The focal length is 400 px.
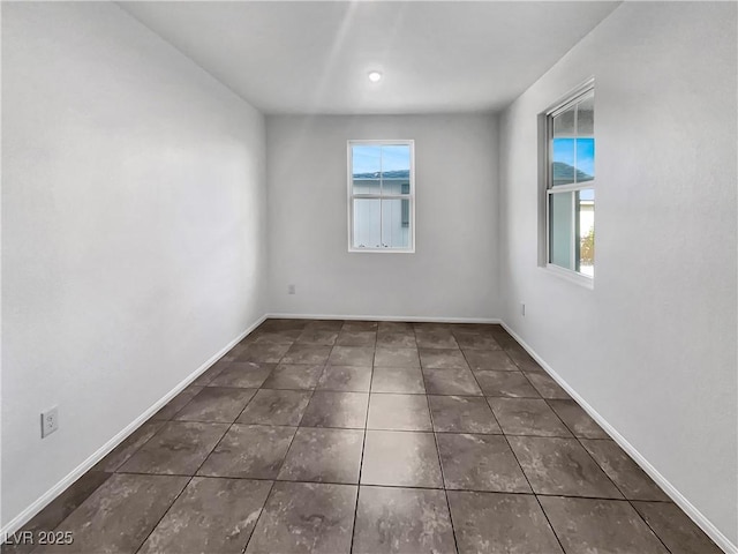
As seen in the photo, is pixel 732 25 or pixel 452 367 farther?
pixel 452 367

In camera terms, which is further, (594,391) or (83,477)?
(594,391)

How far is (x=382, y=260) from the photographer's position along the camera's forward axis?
4.99m

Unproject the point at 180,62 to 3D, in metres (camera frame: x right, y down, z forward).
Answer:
(-1.35, -1.53, 2.87)

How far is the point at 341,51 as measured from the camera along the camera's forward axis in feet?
9.48

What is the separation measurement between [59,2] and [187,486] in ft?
7.57

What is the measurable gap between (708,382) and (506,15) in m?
2.19

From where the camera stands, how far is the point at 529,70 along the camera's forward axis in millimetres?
3270

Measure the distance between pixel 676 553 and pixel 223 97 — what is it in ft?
13.8

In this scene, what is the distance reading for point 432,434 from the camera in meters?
2.36

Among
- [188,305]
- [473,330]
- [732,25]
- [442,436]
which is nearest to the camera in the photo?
[732,25]

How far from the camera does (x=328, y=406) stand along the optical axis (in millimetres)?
2719

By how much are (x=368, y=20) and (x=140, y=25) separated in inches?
54.0

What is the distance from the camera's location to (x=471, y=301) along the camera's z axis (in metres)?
4.94

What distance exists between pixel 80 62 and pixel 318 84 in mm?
2058

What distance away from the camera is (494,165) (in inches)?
188

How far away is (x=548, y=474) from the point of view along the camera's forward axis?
77.7 inches

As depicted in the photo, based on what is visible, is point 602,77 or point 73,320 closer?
point 73,320

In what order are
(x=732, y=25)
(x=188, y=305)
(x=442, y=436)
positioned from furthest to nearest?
(x=188, y=305), (x=442, y=436), (x=732, y=25)

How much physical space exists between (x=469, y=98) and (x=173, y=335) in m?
3.49

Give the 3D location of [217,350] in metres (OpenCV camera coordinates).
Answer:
(-1.37, 0.66, 3.64)

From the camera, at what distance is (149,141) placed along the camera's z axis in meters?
2.51

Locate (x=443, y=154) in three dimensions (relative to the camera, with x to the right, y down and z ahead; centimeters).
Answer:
(89, -147, 479)
